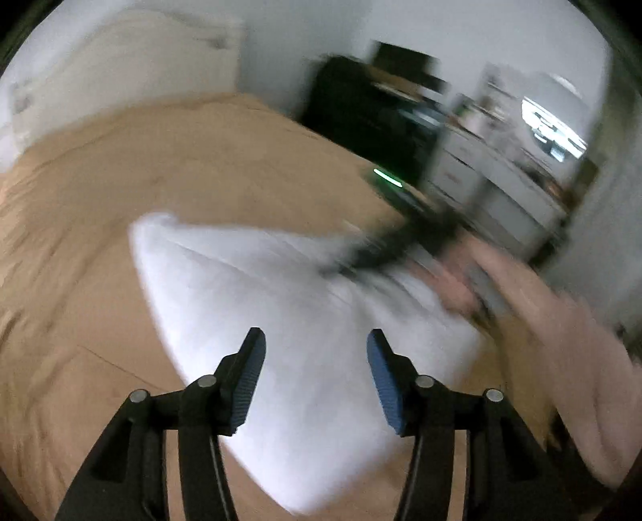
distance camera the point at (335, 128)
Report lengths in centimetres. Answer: The point at (335, 128) appears at a camera distance of 138.3 cm.
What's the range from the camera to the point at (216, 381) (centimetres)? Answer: The point at (216, 381) has a depth from the camera of 7.8 cm.
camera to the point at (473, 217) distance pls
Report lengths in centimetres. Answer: The camera is separated from the point at (473, 217) by 140.7 cm.
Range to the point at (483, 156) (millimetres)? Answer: In camera coordinates, the point at (483, 156) has a depth of 1086 mm.
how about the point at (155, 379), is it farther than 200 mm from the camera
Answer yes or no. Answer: yes
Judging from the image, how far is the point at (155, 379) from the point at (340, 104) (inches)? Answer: The actual distance between the point at (155, 379) and the point at (340, 104) is close to 61.4 in.
